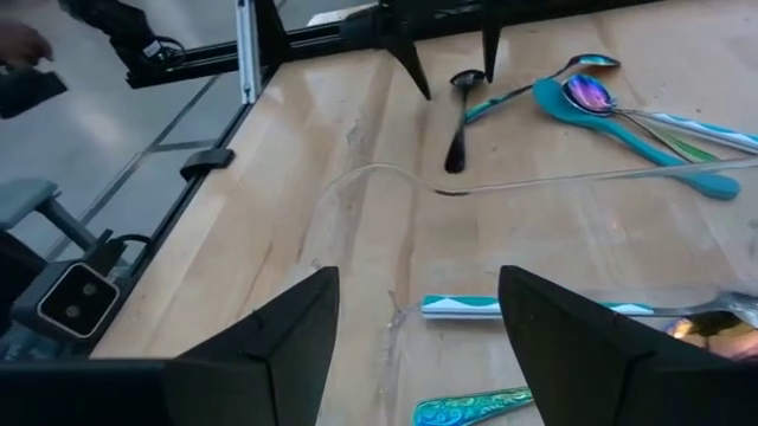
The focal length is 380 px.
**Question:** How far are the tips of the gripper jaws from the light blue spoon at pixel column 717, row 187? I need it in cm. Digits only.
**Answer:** 26.2

